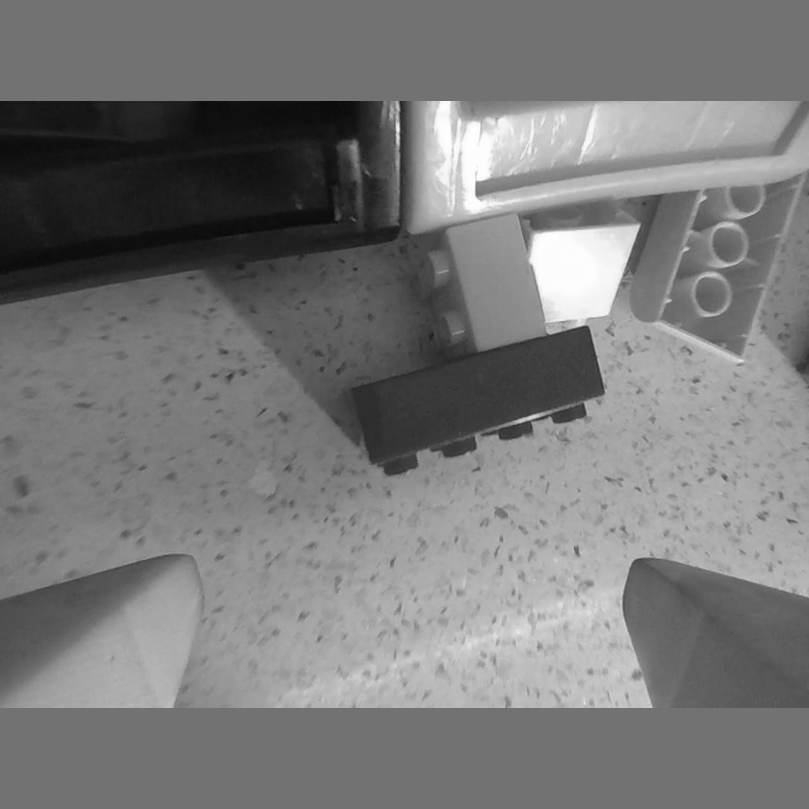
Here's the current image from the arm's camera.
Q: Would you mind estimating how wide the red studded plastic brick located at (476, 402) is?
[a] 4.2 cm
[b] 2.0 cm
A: b
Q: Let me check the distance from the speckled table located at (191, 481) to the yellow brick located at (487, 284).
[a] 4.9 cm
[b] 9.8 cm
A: b
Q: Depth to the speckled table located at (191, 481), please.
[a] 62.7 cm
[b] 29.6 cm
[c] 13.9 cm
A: c
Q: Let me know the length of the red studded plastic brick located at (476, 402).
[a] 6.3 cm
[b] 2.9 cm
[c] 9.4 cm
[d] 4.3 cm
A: a
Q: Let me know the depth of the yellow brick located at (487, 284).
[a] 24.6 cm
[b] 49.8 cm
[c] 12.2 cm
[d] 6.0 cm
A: c
